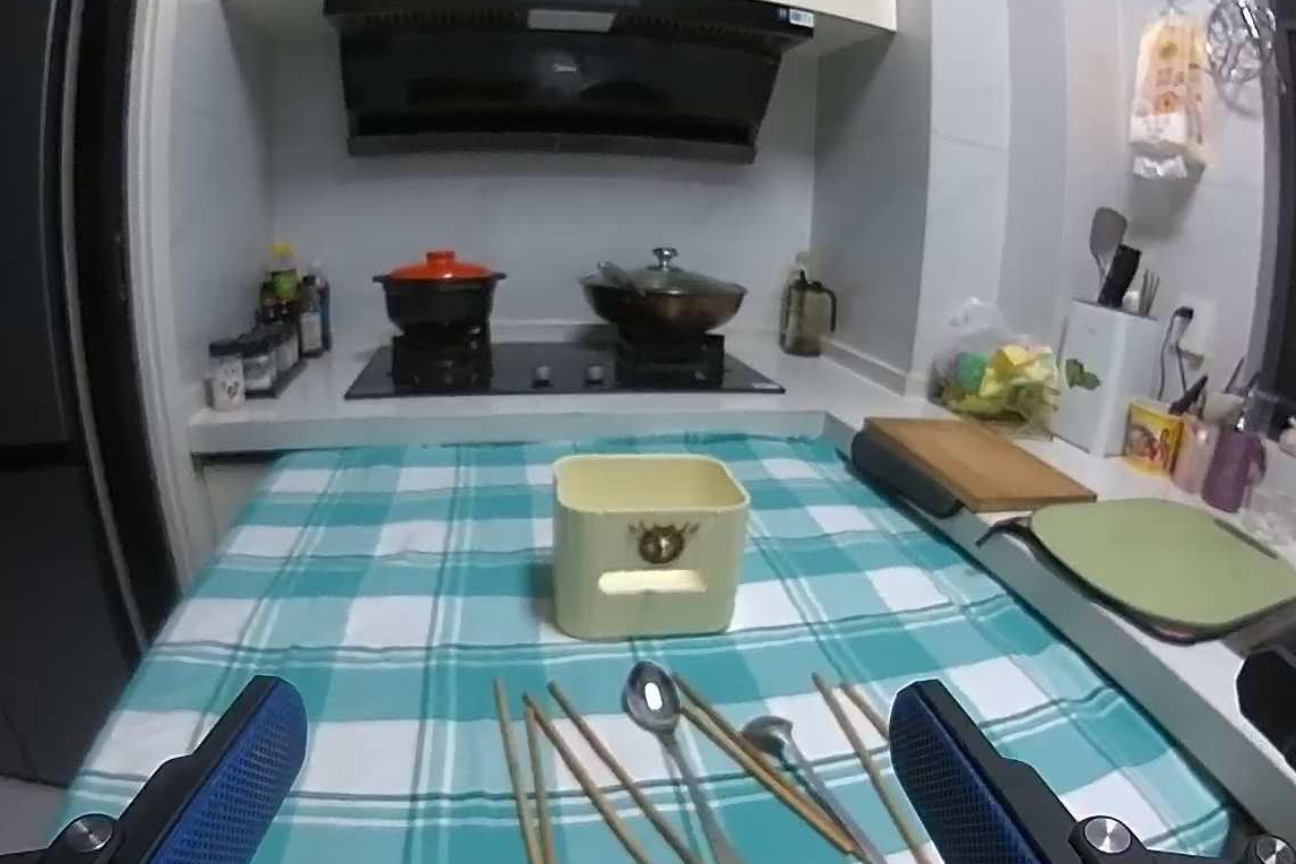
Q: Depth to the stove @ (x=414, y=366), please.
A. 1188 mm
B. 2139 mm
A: A. 1188 mm
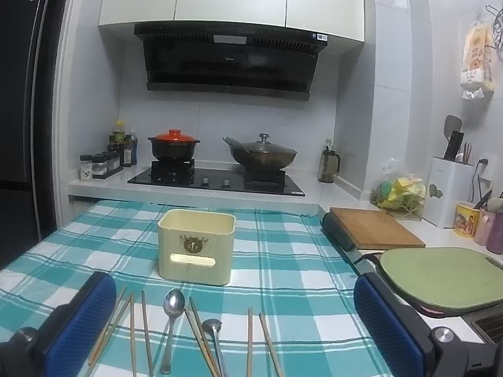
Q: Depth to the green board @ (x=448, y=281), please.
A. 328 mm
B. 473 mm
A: B. 473 mm
